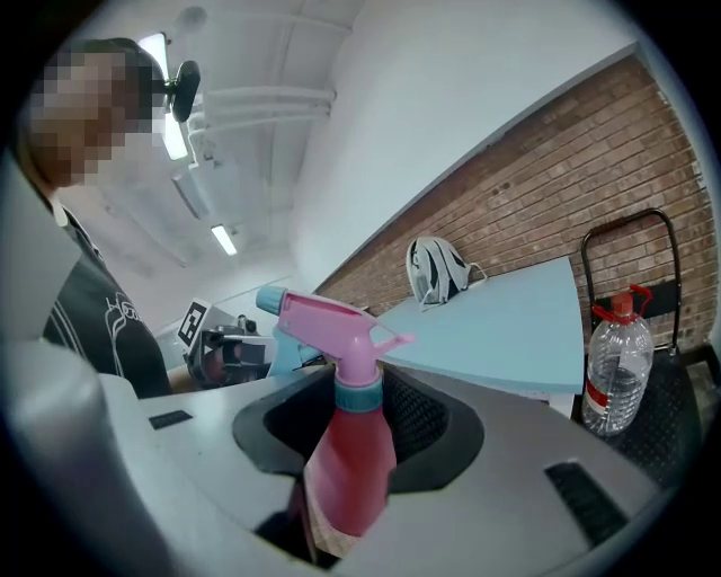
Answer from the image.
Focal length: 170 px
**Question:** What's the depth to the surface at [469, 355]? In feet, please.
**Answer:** 1.3

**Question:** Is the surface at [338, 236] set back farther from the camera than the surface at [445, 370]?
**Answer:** Yes.

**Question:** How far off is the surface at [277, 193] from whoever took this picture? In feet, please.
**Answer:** 8.6

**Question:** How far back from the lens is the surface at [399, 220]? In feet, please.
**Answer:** 4.5

